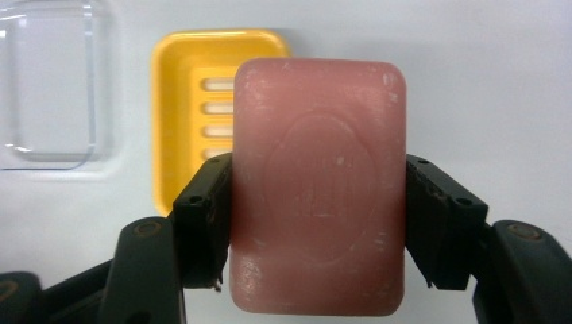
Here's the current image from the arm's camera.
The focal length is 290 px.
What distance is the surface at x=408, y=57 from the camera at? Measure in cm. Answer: 21.5
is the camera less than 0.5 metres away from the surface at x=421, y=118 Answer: Yes.
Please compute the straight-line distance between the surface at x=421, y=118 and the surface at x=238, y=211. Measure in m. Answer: 0.181
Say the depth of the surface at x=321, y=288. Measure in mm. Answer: 84
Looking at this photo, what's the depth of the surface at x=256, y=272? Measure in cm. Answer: 8.5
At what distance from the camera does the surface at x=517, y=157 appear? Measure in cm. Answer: 21.4
